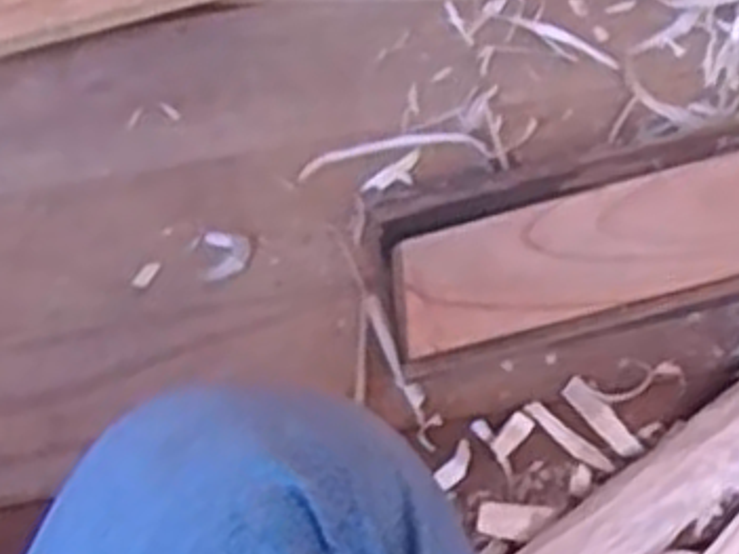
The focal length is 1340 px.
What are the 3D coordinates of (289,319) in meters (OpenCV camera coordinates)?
(-0.041, 0.022, 0.704)

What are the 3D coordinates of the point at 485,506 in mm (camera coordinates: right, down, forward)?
(56, 111, 643)

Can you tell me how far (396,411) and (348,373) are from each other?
31 millimetres

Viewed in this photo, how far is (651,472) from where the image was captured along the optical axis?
0.62 m

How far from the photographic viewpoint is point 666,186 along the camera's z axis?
0.66m

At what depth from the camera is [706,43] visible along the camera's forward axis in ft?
2.44

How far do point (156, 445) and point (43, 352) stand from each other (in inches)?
11.88

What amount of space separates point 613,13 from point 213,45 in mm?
225

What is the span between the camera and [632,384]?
67.4cm

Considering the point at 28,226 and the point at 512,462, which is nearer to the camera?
the point at 512,462

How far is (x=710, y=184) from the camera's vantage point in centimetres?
65.7

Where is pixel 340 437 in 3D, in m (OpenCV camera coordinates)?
(-0.009, 0.051, 0.425)

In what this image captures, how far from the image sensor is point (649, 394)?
67.1cm

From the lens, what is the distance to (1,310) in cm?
71.2

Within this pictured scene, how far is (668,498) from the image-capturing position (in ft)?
2.02

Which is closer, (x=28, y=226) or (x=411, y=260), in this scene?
(x=411, y=260)

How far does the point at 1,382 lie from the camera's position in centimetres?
69.9

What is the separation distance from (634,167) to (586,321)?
0.272ft

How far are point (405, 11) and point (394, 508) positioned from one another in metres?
0.41

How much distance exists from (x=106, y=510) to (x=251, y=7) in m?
0.42
